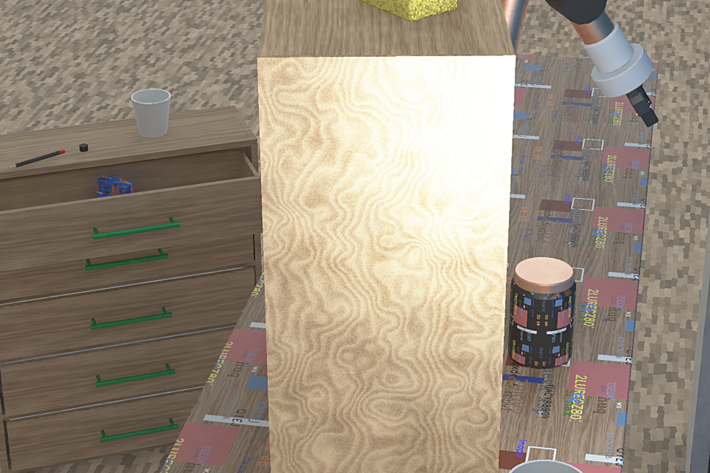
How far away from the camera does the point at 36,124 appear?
5.16 m

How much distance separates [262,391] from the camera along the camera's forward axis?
215.4 centimetres

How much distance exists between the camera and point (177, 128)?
11.134ft

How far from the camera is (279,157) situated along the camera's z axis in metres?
1.69

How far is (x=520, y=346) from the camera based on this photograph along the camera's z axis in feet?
7.19

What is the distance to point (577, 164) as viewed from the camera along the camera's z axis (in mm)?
2774

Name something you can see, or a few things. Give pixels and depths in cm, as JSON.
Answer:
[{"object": "jar", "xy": [541, 312], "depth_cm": 215.5}]

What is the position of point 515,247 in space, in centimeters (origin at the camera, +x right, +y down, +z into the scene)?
(24.0, 1.6, 250.9)

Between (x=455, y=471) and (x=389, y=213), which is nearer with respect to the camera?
(x=389, y=213)

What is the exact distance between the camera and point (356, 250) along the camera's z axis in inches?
68.29

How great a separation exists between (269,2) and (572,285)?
62.0cm

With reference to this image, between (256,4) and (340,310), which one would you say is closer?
(340,310)

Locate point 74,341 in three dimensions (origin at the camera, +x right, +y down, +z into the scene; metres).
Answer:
(-0.567, 0.211, 3.401)

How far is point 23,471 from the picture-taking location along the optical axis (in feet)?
11.52

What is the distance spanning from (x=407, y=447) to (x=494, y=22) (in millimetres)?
474

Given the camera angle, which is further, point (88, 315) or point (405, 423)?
point (88, 315)

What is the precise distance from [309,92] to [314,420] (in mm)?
383

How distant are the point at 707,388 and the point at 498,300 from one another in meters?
1.52
